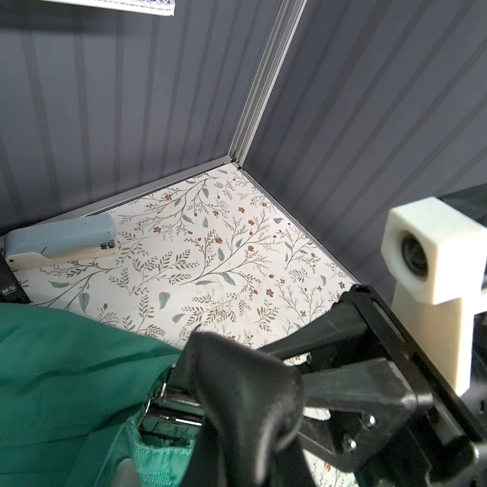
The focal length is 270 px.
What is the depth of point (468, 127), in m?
0.479
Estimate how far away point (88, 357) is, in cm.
35.7
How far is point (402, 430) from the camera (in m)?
0.133
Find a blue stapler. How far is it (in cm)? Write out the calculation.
Location: (78, 239)
Endpoints: (56, 221), (63, 262)
Span in the image = sqrt((63 - 56)**2 + (262 - 221)**2) = 42 px
Actual span ~ 6.3 cm
Distance from the camera = focal length * actual span / span in the image = 270 * 6.3 / 42 = 40.5 cm
